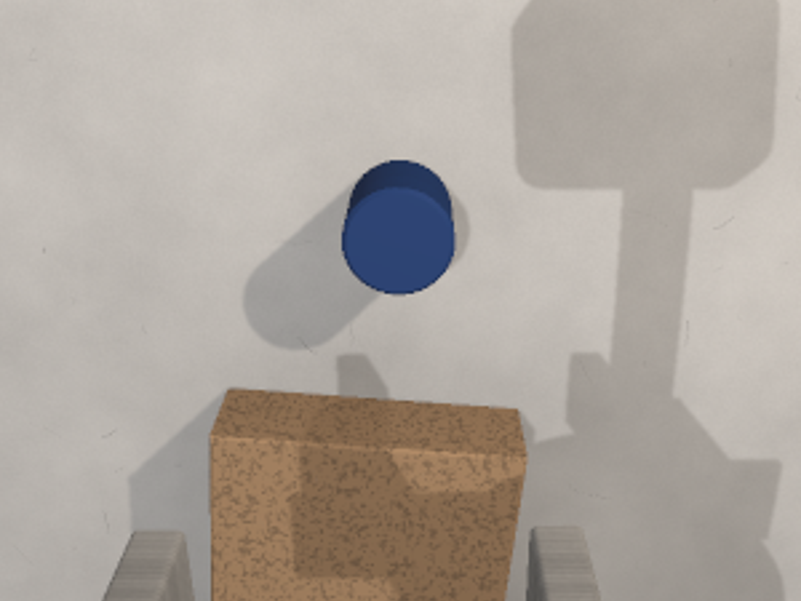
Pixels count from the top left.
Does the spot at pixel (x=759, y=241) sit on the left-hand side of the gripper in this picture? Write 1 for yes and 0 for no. 0
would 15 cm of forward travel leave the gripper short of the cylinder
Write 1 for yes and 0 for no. 0
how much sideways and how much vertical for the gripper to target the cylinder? The in-plane displacement between the gripper axis and the cylinder amounts to 0.5 cm to the right and 2.4 cm up.
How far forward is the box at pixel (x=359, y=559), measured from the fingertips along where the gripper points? The along-axis distance from the fingertips to the box works out to 9.9 cm.
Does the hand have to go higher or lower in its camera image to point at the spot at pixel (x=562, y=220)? Pointing the TCP at the spot at pixel (x=562, y=220) means moving it in the image up.
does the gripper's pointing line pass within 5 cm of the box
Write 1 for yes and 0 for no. 0
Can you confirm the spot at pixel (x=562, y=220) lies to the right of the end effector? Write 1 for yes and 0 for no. 1
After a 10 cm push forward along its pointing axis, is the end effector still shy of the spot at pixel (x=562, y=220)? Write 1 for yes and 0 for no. 1
